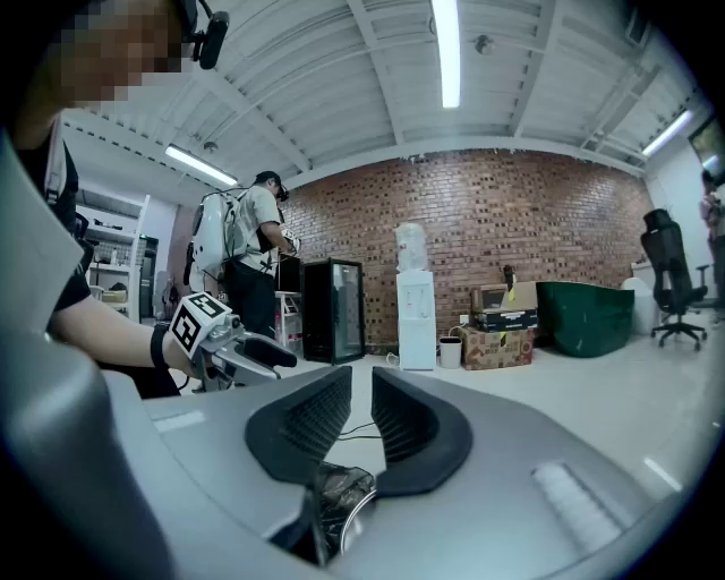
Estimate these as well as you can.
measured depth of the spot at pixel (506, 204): 1.51 m.
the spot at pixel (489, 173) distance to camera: 1.59 m.
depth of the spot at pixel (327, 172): 2.30 m.
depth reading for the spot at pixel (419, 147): 1.87 m.
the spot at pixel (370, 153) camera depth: 2.10 m.
